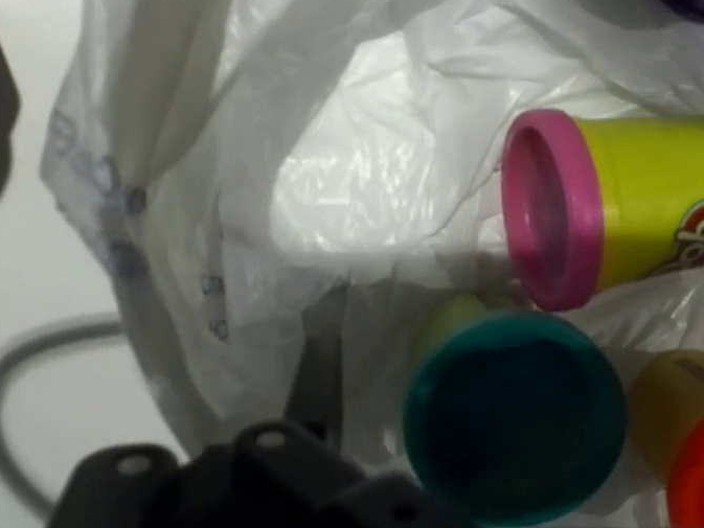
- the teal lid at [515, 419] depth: 17.3 centimeters.
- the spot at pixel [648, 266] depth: 17.7 centimeters.
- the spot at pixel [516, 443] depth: 17.4 centimeters.
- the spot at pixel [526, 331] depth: 16.7 centimeters.
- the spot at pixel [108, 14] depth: 11.6 centimeters.
